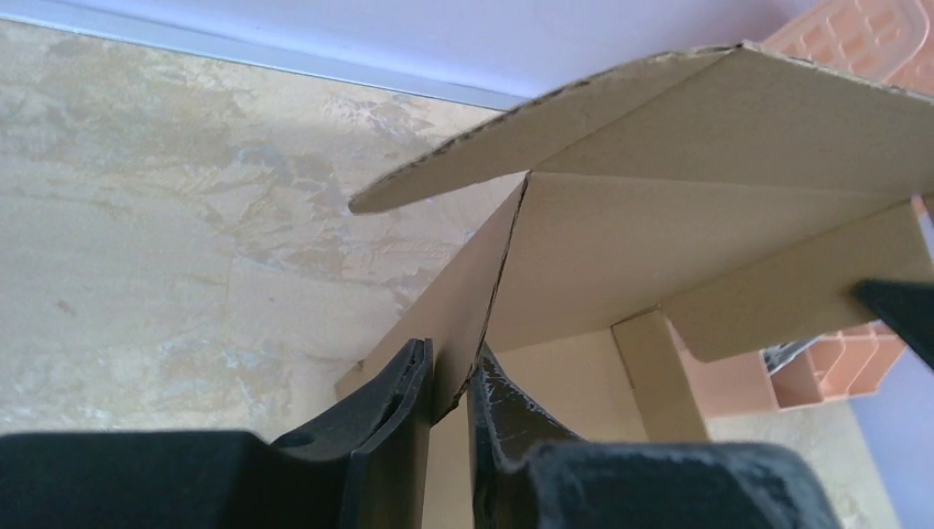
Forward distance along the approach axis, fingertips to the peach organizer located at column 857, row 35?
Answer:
The peach organizer located at column 857, row 35 is 314 mm ahead.
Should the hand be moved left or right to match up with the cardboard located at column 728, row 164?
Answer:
From what I can see, right.
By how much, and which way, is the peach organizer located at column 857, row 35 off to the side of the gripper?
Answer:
Roughly 319 mm right.
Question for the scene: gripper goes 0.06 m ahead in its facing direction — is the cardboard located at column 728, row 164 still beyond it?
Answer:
Nope.
